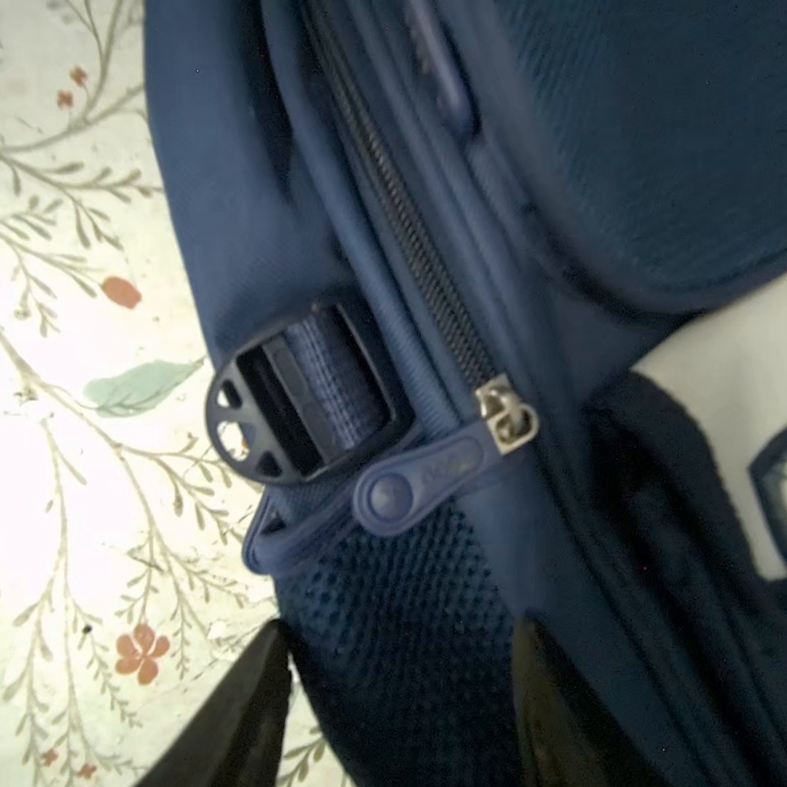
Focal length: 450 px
If you're looking at the black buckle at column 288, row 400 in the image and want to look at the zip slider at column 509, row 418 next, which way do you shift your gaze, right or left?
A: left
B: right
=> B
If the zip slider at column 509, row 418 is handed over to where the black buckle at column 288, row 400 sits, which way does it travel in the image, left or right?
A: right
B: left
=> B
